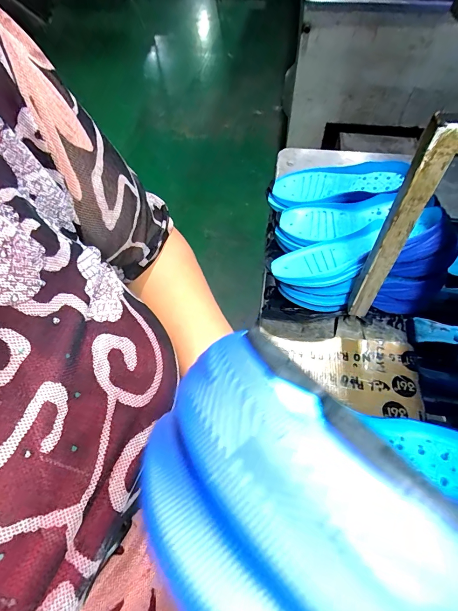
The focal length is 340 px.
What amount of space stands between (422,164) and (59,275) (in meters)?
0.328

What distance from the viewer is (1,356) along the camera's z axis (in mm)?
148

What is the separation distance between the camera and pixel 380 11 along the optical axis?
1154 millimetres

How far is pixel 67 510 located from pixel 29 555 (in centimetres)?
2.0

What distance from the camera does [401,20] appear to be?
44.37 inches

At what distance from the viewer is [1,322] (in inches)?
5.83

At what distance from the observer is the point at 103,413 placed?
177mm

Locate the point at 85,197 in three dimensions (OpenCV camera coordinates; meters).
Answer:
(-0.096, -0.073, 0.229)

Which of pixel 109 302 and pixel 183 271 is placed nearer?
pixel 109 302

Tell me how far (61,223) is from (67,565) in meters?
0.175

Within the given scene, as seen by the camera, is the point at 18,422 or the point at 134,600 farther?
the point at 134,600

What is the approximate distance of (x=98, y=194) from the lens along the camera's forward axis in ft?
0.787

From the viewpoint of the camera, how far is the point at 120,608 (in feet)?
0.710

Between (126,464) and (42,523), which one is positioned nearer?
(42,523)

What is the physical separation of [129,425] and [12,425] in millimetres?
57

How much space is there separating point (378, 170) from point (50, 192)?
0.610 meters

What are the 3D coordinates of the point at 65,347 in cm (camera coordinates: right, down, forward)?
(-7.9, 2.1, 16.6)

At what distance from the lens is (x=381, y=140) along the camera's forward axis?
1462 millimetres

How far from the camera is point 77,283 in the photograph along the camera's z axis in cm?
18.0

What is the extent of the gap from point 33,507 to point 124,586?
117 millimetres

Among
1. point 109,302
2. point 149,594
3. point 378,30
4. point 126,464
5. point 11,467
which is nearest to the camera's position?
point 11,467

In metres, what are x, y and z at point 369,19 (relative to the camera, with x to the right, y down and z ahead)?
(0.494, -1.005, 1.197)

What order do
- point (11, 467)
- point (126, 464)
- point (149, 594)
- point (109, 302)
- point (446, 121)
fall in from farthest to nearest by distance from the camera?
point (446, 121)
point (149, 594)
point (109, 302)
point (126, 464)
point (11, 467)
